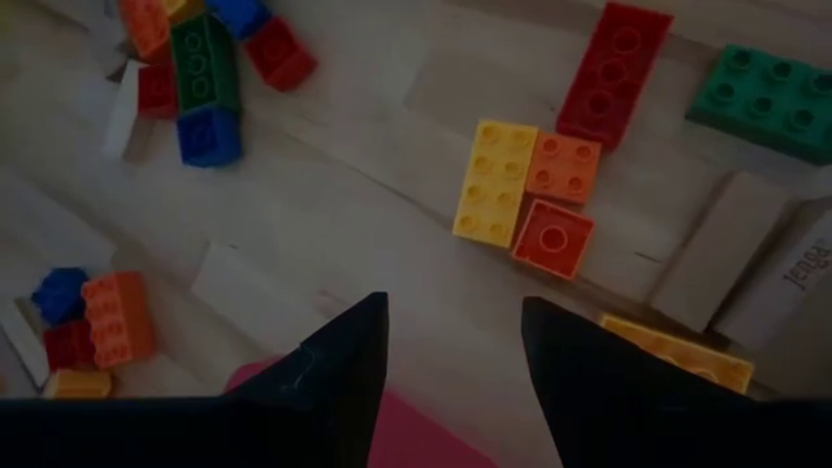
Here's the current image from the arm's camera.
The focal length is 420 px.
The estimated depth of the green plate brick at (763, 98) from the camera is 7.4 inches.
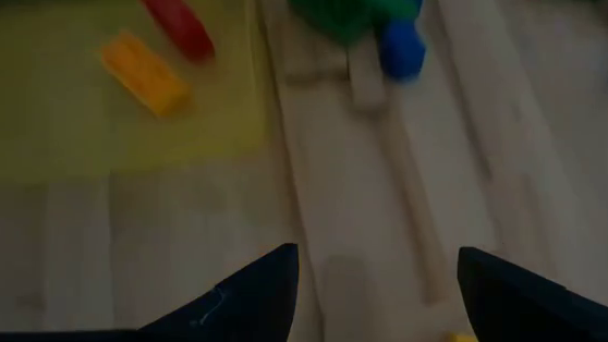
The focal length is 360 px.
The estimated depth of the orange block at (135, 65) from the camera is 10.5 inches.
